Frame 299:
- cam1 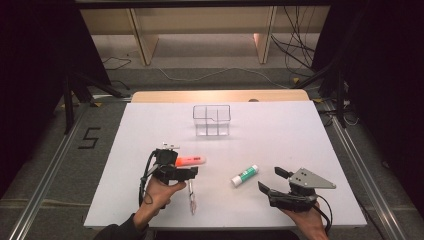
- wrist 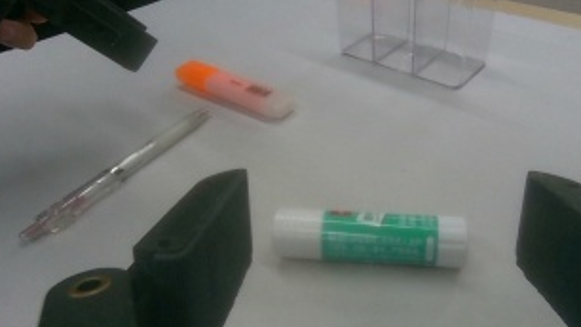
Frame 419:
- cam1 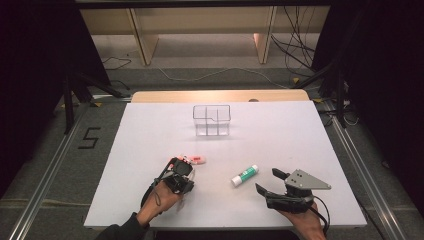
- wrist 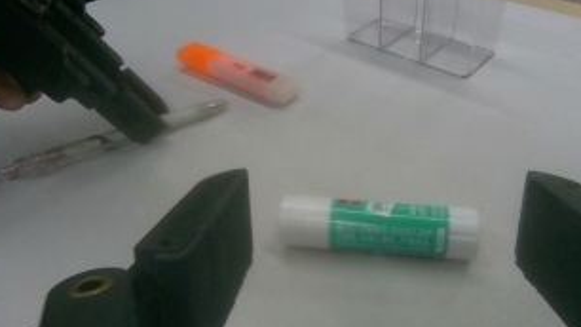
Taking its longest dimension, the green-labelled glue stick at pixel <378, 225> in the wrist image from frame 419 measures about 9.4 cm.
